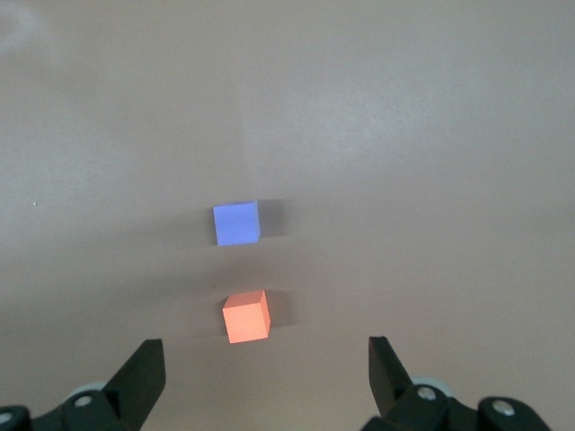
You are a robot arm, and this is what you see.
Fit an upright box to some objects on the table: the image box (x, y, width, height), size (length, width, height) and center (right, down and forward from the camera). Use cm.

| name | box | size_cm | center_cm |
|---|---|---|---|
| orange cube | [223, 290, 47, 53] | [6.8, 6.7, 6.1] | [-6.3, 16.1, 57.6] |

